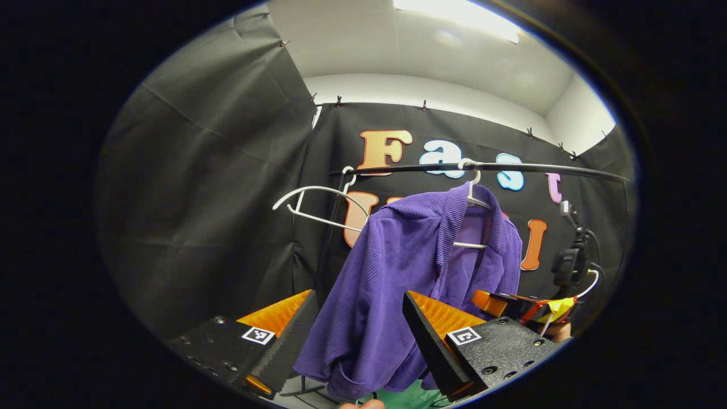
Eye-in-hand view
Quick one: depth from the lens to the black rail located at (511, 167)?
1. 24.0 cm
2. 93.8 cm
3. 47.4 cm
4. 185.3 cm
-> 1
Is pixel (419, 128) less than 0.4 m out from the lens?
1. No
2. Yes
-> 1
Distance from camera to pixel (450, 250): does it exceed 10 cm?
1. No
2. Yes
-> 2
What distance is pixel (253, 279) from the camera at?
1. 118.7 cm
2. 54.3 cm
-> 2
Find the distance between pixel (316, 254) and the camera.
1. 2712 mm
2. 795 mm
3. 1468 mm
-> 2
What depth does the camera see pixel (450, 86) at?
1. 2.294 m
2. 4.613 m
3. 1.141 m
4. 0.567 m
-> 3
